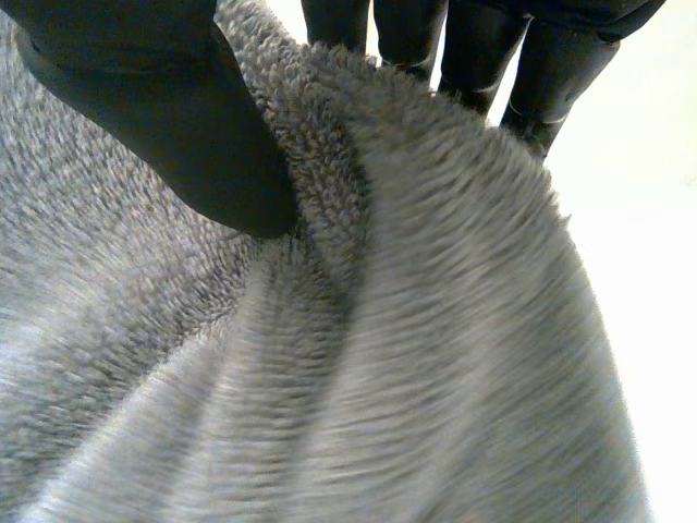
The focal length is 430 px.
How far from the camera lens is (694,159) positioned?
452 mm

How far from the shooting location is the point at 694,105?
17.54 inches

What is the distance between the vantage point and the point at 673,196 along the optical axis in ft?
1.466

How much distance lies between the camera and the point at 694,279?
353mm
